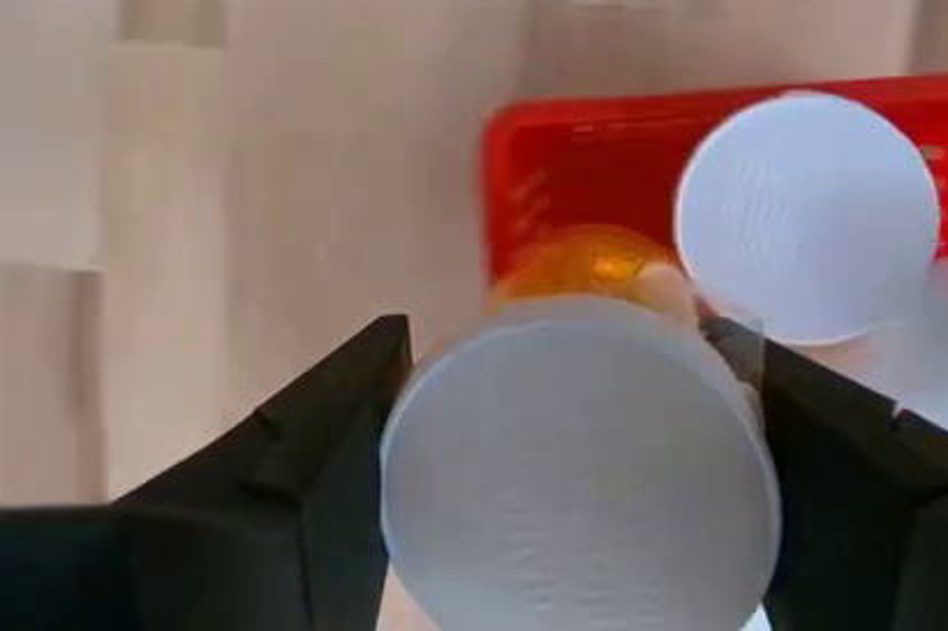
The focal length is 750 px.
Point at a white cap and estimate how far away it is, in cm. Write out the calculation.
Location: (805, 204)
Edges: (690, 160), (925, 273)
Apparent size = sqrt((925 - 690)**2 + (273 - 160)**2) = 261 px
Physical size ~ 4.6 cm
Distance from the camera = focal length * physical size / apparent size = 750 * 4.6 / 261 = 13.2 cm
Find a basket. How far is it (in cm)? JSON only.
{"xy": [583, 156], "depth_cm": 16.0}
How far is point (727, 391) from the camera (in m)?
0.079
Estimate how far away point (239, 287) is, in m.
0.223
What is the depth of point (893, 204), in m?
0.131
